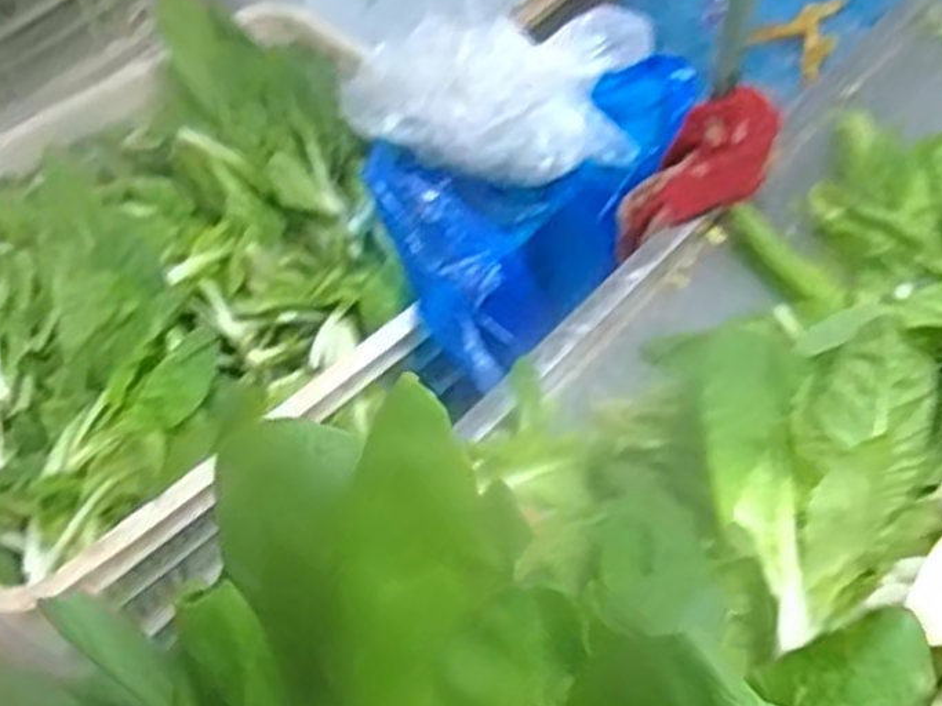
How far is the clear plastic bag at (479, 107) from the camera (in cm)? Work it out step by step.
Opposite edges: (359, 64), (651, 52)
Actual span ≈ 25.0 cm
Span in the image = sqrt((651 - 359)^2 + (64 - 52)^2) = 292 px
Focal length ≈ 1050 px
Distance from the camera = focal length * actual span / span in the image = 1050 * 25.0 / 292 = 89.9 cm
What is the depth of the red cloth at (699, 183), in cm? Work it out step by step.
Opposite edges: (750, 86), (622, 261)
Actual span ≈ 15.3 cm
Span in the image = sqrt((750 - 622)^2 + (261 - 86)^2) = 217 px
Distance from the camera = focal length * actual span / span in the image = 1050 * 15.3 / 217 = 74.0 cm
